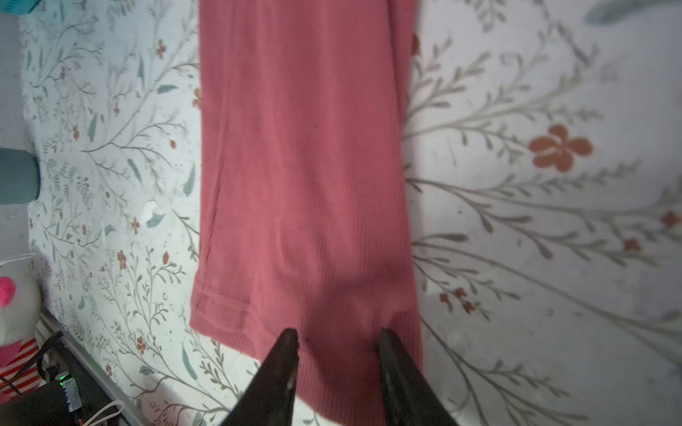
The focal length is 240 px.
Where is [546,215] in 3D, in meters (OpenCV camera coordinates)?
(0.068, 0.002, 0.078)

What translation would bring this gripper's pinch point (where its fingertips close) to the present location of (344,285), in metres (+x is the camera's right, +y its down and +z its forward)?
(0.004, -0.018, 0.011)

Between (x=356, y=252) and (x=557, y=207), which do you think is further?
(x=356, y=252)

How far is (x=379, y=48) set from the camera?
9.6cm

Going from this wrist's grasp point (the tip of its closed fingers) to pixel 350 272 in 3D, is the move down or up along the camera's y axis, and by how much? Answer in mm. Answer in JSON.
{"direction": "up", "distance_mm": 24}

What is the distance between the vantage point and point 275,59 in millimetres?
112

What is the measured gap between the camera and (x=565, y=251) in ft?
0.249

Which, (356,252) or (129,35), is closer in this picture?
(356,252)

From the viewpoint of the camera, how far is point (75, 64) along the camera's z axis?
26.7 centimetres

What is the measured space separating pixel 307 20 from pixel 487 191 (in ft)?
0.332

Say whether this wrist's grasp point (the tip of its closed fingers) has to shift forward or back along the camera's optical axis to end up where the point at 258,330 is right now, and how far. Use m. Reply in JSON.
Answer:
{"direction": "forward", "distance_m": 0.038}

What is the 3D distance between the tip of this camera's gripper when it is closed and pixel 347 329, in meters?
0.011

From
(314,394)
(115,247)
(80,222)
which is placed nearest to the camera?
(314,394)

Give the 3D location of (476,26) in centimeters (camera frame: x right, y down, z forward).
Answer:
(4.9, -6.0, 8.4)

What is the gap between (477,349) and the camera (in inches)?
3.51

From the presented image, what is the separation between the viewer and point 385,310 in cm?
10.0

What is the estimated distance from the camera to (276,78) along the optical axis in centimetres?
11.2

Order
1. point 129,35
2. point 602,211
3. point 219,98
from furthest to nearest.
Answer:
point 129,35 > point 219,98 > point 602,211

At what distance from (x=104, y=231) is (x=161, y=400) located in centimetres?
16.8

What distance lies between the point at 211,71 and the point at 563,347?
0.682ft

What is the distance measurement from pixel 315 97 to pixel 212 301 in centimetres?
13.6

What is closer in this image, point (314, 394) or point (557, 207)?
point (557, 207)

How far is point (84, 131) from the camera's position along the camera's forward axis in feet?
0.864

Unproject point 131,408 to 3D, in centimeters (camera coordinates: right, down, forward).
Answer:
(-20.7, 18.8, 23.7)

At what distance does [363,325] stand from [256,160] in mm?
94

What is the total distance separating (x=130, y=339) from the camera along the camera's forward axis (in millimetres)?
233

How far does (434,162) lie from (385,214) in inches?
1.05
